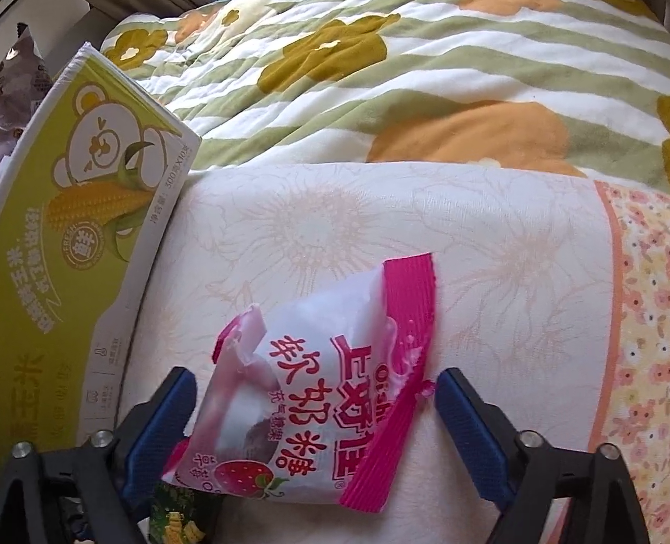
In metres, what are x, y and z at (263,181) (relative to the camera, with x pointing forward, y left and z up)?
(0.173, 0.040, 0.051)

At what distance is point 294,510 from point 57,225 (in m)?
0.176

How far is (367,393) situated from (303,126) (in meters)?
0.394

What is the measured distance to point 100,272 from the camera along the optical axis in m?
0.143

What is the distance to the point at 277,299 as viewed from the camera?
145mm

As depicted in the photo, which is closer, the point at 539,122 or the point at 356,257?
the point at 356,257

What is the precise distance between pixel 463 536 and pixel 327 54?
0.607 meters

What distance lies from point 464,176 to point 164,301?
0.177 metres

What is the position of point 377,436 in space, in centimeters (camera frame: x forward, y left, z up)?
(9.6, -1.5, -5.4)

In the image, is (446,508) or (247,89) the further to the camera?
(247,89)

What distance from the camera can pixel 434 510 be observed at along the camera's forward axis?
0.092 meters

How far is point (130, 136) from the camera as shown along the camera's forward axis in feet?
0.475

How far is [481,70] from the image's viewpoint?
1.097ft

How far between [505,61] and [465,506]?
493 millimetres

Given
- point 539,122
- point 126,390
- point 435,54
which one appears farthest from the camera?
point 435,54

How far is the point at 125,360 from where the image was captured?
0.168 m

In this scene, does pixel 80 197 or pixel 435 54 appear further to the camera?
pixel 435 54

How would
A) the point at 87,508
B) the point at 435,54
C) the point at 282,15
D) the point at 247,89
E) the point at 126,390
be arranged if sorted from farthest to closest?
the point at 282,15 → the point at 247,89 → the point at 435,54 → the point at 126,390 → the point at 87,508

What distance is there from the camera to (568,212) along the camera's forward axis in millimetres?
109

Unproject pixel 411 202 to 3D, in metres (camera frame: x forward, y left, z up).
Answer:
(0.137, -0.034, 0.031)

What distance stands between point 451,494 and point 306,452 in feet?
0.194

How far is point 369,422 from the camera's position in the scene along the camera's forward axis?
0.317 feet

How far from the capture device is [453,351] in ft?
0.363
